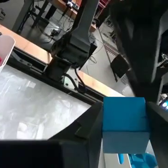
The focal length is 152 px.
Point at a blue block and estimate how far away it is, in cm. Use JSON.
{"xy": [124, 118], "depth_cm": 9.7}
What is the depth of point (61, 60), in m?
0.42
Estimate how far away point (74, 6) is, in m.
1.54
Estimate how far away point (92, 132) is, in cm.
6.9
